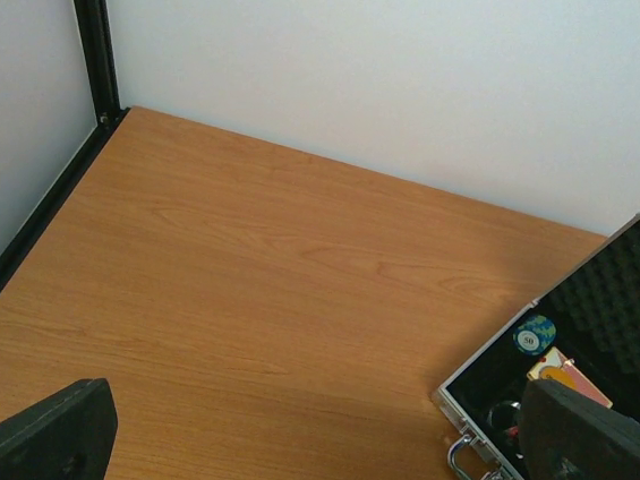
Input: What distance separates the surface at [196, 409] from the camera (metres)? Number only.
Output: 0.44
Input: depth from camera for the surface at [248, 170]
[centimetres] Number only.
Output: 67
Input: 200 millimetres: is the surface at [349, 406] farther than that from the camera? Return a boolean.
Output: True
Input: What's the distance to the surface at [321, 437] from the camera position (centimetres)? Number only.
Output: 45
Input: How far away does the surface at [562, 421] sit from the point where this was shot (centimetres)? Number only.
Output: 8
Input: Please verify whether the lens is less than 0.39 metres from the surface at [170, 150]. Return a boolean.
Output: False
